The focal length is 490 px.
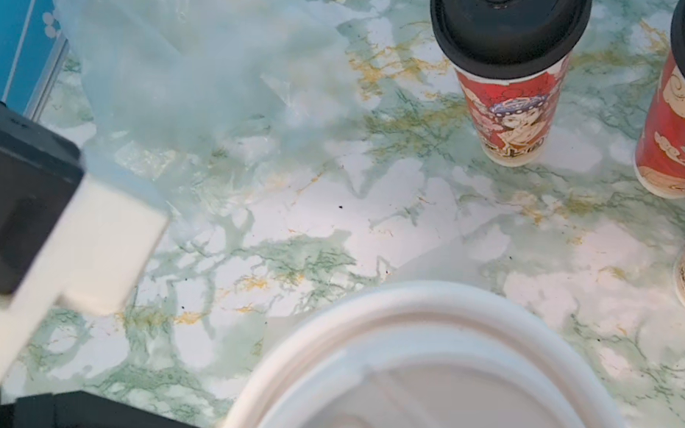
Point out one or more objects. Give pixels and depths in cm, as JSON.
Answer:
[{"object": "spare bag", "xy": [193, 27], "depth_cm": 55.3}]

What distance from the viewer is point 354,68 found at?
19.18 inches

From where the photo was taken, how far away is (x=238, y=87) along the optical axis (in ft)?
1.70

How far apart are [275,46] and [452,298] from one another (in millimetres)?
457

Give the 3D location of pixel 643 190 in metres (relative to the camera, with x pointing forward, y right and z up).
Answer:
(0.371, 0.245, 0.017)

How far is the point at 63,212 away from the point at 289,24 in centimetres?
43.6

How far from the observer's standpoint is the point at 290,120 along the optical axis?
491mm

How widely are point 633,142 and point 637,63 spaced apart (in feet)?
0.23

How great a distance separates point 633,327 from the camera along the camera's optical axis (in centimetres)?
34.6

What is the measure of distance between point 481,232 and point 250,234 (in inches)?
8.31

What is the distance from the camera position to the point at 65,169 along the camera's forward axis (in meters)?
0.12

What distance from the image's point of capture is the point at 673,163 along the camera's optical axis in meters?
0.31

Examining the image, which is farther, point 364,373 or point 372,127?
point 372,127

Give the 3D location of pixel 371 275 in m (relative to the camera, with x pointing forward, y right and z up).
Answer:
(0.422, 0.029, -0.050)

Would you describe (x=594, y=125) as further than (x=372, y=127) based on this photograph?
No

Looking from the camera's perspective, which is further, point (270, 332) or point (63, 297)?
point (270, 332)

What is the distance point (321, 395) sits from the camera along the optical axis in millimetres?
93

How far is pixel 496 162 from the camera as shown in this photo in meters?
0.41
